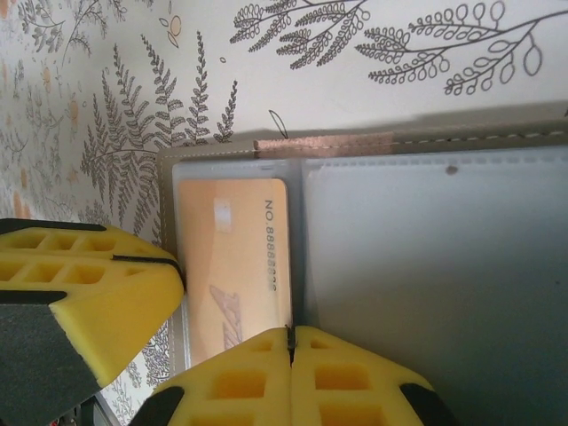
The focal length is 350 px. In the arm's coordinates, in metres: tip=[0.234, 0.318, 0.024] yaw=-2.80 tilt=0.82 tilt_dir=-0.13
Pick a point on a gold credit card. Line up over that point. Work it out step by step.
Gold credit card: at (235, 267)
Going straight down, the gripper lands at: (315, 331)
Offset right in the picture ≈ -0.026 m
Offset up in the picture ≈ 0.018 m
Picture right, in the arm's axes = (cos(yaw), sin(yaw)) = (cos(-2.80), sin(-2.80)) = (-0.942, -0.335)
Picture up, in the arm's axes = (-sin(yaw), cos(yaw)) = (0.335, -0.942)
Move = offset right × picture right + offset up × picture up = -0.026 × (-0.942, -0.335) + 0.018 × (0.335, -0.942) = (0.031, -0.008) m
New position = tip + move = (0.234, 0.318) + (0.031, -0.008) = (0.265, 0.310) m
Length of the move = √(0.031² + (-0.008)²) = 0.032 m
Lined up to begin with (within 0.02 m)? 0.032 ≥ 0.02, so no
